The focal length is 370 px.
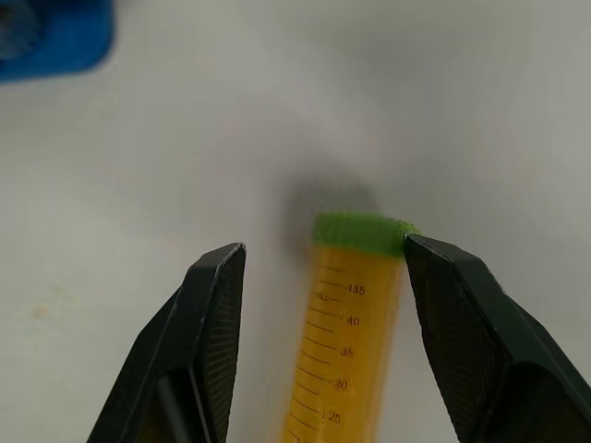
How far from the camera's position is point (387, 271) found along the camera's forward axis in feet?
0.36

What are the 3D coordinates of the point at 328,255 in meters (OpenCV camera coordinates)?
(0.012, 0.011, 0.115)

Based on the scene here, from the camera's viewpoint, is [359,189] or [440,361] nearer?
[440,361]

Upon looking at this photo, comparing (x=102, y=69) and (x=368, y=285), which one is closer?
(x=368, y=285)

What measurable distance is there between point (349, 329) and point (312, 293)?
0.67 inches

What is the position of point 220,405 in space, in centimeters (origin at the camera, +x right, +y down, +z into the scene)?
(-1.3, 3.5, 6.8)

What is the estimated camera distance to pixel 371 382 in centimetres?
10.9

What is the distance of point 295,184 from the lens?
0.14 m

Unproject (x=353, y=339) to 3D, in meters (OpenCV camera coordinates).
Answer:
(0.018, 0.035, 0.108)

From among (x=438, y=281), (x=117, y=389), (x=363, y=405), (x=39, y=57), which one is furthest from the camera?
(x=39, y=57)

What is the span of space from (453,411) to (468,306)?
0.076 feet

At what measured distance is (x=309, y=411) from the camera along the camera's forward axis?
0.11 metres

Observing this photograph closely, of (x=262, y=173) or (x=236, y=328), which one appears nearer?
(x=236, y=328)

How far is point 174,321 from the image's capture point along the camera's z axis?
2.55 inches

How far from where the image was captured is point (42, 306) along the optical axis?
0.463 ft

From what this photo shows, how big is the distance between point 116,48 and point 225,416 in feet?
0.50

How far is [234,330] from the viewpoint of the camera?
3.25 inches

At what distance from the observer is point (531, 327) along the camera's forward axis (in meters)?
0.06

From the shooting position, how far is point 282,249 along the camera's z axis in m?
0.13

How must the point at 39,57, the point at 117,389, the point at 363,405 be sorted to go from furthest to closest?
the point at 39,57 > the point at 363,405 > the point at 117,389

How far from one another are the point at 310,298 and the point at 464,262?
0.183 feet

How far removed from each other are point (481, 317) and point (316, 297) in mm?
59

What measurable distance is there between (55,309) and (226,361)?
103mm
